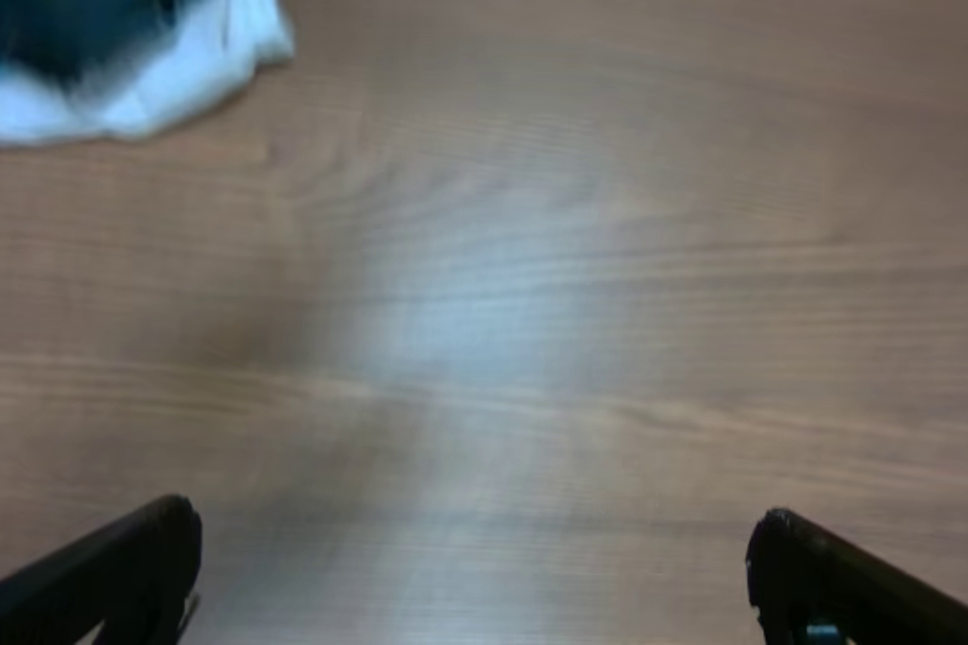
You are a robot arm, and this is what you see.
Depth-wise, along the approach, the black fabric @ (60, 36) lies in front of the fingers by 185mm.
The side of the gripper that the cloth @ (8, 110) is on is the left.
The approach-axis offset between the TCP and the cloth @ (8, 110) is 213mm.
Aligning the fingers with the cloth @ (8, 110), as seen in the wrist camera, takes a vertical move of 44mm up.
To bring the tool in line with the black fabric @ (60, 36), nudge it left.
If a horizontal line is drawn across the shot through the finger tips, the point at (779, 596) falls below it.
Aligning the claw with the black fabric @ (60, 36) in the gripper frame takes 166mm left and 74mm up.
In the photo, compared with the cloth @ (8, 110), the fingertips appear lower.
